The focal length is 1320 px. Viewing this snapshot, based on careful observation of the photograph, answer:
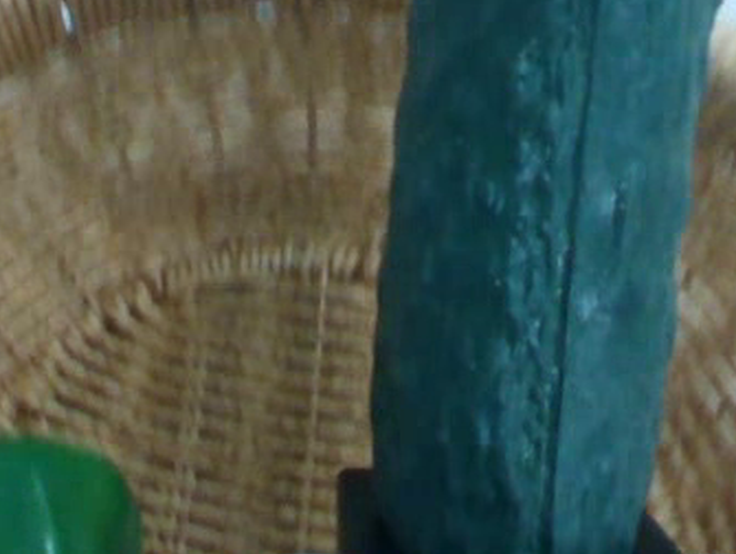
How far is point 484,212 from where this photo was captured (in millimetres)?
140

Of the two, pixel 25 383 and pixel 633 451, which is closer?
pixel 633 451

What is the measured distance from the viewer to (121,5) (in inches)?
10.61

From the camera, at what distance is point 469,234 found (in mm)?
141

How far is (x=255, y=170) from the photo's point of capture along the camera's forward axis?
0.303 meters

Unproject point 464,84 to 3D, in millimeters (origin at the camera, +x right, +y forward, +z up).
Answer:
(10, 141, 20)

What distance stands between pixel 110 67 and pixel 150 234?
1.75 inches

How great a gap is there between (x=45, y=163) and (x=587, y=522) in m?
0.183

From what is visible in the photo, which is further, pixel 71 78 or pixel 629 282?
pixel 71 78

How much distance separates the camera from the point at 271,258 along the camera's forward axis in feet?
1.014

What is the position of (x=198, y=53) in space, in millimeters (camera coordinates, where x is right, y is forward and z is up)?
(-36, 282, 48)

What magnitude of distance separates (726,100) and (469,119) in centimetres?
11.4

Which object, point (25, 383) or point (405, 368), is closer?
point (405, 368)

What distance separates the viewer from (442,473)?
0.144 metres

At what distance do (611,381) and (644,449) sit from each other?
0.011m

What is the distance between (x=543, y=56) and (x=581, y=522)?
0.161 ft

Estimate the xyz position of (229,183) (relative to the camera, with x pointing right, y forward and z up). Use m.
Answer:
(-0.032, 0.305, 0.022)

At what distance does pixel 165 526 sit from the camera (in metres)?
0.291

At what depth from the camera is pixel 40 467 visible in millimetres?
241

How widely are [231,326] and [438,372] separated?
167mm

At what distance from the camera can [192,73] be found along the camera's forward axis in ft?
0.936
